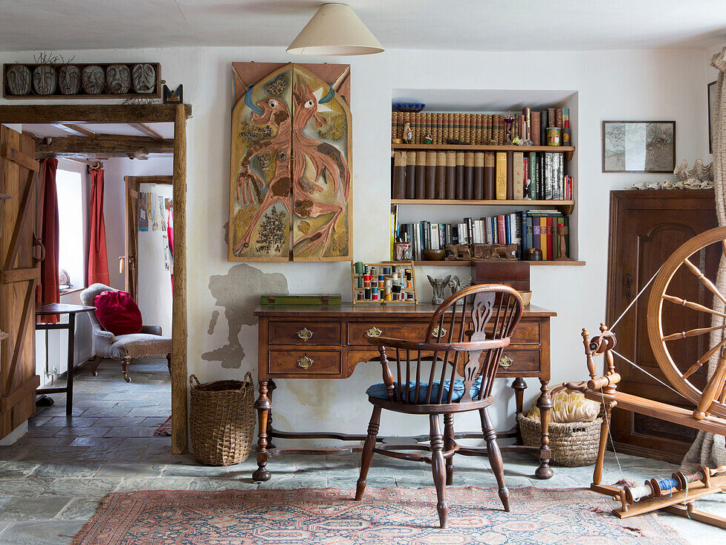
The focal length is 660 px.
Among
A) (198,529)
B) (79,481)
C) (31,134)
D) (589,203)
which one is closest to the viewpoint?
(198,529)

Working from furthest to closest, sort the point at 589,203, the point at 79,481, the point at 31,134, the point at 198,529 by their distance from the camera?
the point at 31,134, the point at 589,203, the point at 79,481, the point at 198,529

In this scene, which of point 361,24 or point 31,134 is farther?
point 31,134

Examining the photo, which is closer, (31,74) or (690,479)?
(690,479)

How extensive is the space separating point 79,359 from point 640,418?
5279mm

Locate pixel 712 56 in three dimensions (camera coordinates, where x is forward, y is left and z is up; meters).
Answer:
(4.03, -2.12, 1.32)

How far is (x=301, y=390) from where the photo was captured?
4.13 m

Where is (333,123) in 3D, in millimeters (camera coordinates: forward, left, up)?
(4055, 184, 925)

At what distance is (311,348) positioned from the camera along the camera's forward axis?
357 centimetres

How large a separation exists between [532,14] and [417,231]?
1.49 metres

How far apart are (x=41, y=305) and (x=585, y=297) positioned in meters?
4.55

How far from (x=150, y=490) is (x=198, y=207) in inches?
66.2

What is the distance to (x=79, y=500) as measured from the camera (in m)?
3.24

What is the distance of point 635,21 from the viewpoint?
11.8ft

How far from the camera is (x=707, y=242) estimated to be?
9.93 feet

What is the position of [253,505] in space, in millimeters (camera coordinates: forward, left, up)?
(3186, 533, -1138)

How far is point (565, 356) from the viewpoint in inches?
166

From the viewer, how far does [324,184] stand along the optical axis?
4054 millimetres

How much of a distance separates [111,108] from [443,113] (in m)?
2.10

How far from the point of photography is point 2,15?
133 inches

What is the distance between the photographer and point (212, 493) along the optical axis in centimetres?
334

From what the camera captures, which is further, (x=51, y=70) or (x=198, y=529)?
(x=51, y=70)

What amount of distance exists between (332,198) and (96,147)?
9.97ft
